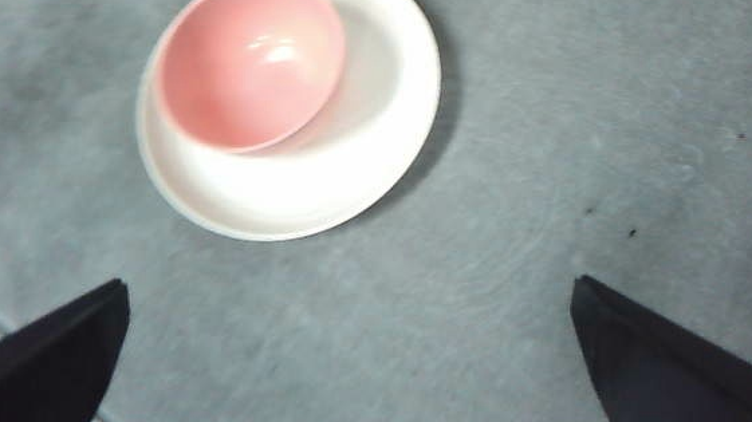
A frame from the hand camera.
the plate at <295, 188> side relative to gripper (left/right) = left
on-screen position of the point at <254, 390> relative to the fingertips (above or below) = below
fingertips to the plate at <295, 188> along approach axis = 9.4 inches
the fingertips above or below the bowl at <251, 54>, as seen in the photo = below
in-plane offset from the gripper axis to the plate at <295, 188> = 1.4 inches to the left / 3.4 inches down
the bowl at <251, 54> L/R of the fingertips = left
